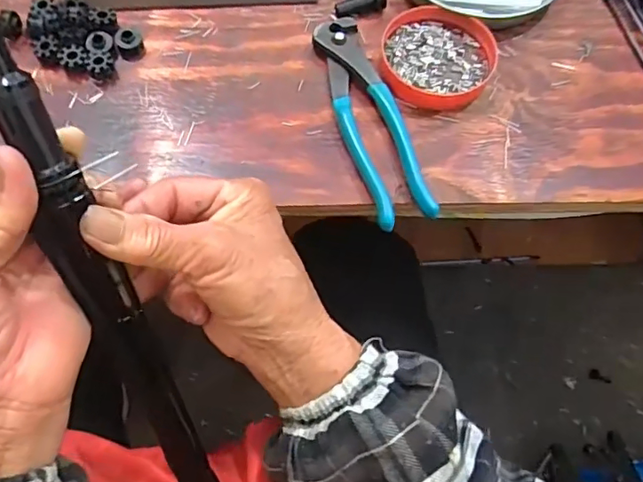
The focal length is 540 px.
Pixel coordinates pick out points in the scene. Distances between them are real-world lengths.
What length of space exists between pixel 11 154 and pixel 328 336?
0.155m

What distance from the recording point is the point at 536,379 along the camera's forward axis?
1.061 meters

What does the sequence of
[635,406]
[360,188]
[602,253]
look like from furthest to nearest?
[602,253], [635,406], [360,188]

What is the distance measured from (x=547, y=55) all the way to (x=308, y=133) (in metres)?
0.190

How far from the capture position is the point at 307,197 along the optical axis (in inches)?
13.80

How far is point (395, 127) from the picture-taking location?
360mm

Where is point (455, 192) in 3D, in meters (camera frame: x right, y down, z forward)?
(0.087, -0.032, 0.357)

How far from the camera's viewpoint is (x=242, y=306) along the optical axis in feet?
0.802

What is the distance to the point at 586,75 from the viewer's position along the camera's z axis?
0.399m

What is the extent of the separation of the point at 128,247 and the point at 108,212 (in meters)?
0.017

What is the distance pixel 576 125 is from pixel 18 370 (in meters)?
0.368

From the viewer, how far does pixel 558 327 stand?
3.739ft

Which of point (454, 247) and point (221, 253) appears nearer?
point (221, 253)

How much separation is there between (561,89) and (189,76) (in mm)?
267

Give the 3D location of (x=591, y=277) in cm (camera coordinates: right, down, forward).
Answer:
(58.7, 7.9, 120.0)

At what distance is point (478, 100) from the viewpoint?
385mm

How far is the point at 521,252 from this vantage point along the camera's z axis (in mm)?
1194

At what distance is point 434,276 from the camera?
3.761ft

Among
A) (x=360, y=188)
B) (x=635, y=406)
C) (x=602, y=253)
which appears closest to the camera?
(x=360, y=188)

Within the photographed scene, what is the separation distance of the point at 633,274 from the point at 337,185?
3.524 ft

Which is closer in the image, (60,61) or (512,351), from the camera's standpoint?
(60,61)

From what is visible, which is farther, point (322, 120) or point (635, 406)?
point (635, 406)

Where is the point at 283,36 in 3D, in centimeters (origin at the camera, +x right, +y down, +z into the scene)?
(-2.8, -15.2, 40.2)
